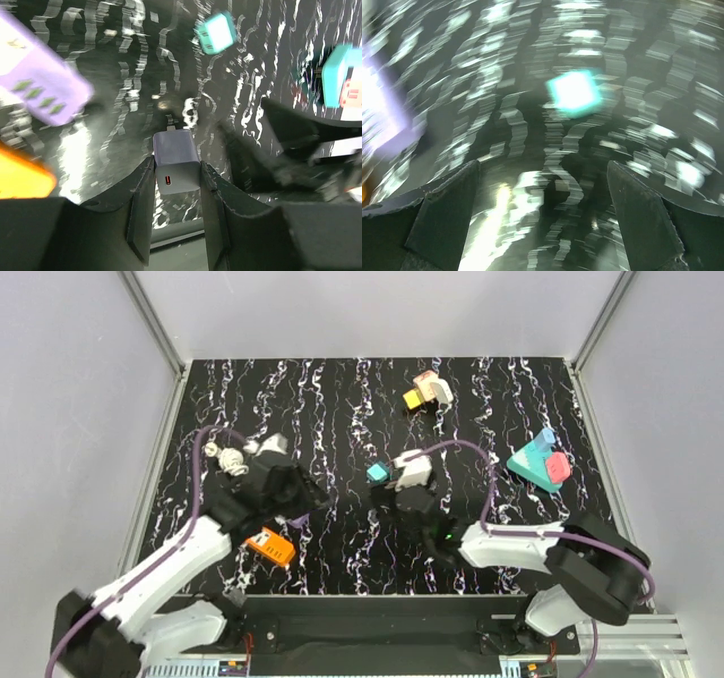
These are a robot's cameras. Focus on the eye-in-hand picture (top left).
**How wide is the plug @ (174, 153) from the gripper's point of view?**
2.6cm

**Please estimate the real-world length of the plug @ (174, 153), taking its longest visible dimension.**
4.4cm

